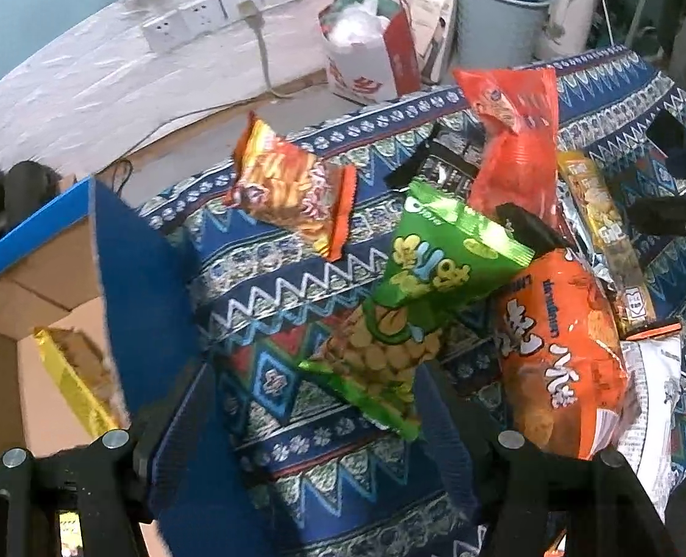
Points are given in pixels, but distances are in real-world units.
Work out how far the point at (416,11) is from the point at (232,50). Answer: Looks like 0.431 m.
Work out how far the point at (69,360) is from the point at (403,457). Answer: Looks like 0.236 m.
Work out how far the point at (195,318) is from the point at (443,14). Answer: Looks like 0.811 m.
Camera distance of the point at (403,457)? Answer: Somewhere near 0.204 m.
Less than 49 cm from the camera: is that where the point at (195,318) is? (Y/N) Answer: Y
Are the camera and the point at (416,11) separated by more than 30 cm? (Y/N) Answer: Y
